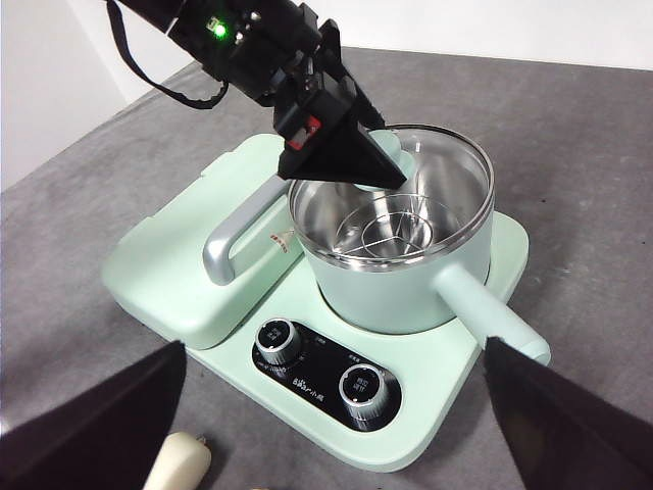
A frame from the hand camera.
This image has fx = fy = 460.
Give me the range from the camera to the point at (351, 434). (in mm) Leave out the unit.
316
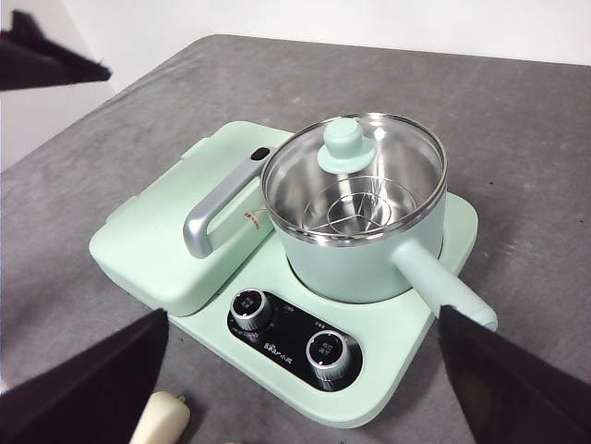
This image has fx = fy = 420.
Give me the range from the camera to the point at (118, 394). (in mm) Leave out the unit.
95
